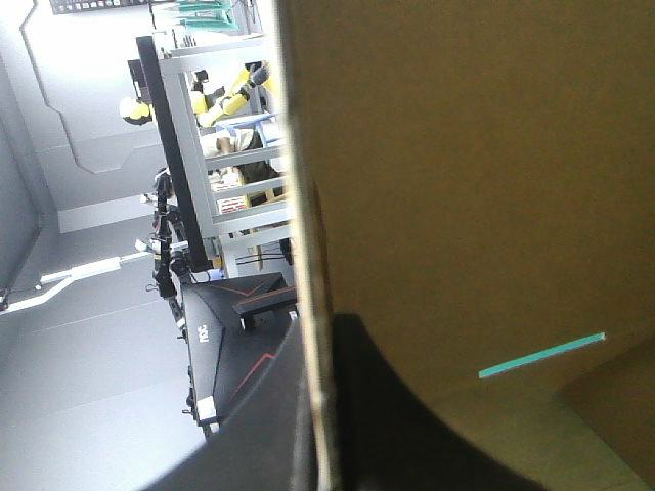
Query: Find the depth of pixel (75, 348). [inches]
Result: 139.4
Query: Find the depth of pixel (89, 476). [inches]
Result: 106.0
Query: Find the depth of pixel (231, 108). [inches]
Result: 129.6
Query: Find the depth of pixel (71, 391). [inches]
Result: 126.4
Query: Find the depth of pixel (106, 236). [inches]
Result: 184.6
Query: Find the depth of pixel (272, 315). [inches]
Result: 65.9
